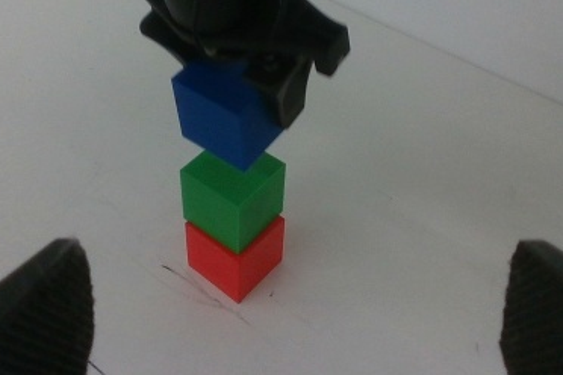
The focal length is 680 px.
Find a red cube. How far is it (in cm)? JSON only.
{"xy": [230, 269], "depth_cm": 47.4}
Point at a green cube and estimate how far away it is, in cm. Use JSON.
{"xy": [230, 198], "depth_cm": 42.8}
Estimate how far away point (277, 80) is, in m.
0.348
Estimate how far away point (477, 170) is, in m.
0.595
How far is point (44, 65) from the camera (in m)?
0.675
